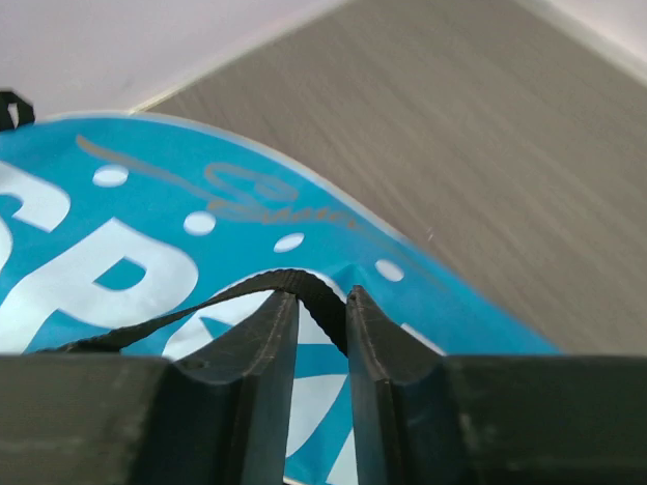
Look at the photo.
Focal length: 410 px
Q: At what distance from the camera does pixel (506, 48) appear? I need it in centimetres. Number only.
A: 36.7
Q: Any idea how far pixel (506, 48) is from pixel (284, 116)? I need it in centimetres. Number only.
A: 21.3
Q: camera to pixel (483, 204) distance pls
I need it in centimetres. Number only.
A: 30.1
